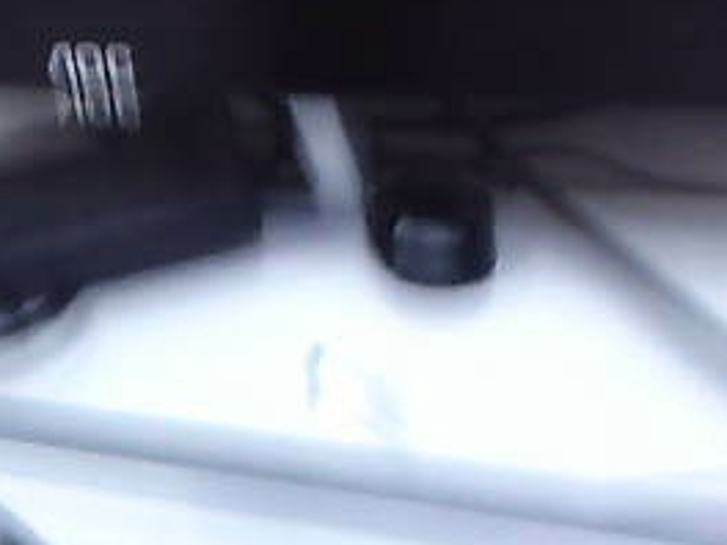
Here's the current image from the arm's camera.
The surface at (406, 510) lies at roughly 0.320m from the camera.
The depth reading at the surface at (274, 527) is 0.318m.
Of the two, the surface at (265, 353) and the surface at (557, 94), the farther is the surface at (265, 353).
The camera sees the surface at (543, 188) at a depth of 0.433m.
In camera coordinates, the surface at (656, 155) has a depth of 0.453m.
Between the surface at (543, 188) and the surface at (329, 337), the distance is 0.101m.
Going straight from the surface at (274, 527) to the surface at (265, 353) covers 0.069m.
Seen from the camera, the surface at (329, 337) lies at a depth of 0.379m.
